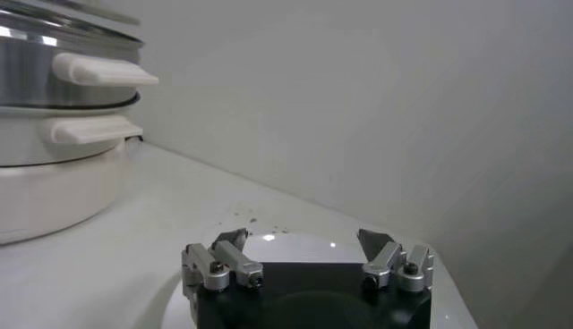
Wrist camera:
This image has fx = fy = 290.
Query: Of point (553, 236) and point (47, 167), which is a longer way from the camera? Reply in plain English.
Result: Point (553, 236).
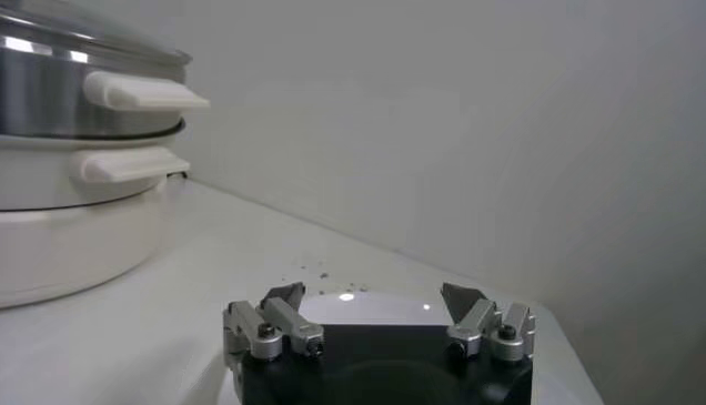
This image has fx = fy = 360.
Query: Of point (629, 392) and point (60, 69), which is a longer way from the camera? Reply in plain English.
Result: Point (629, 392).
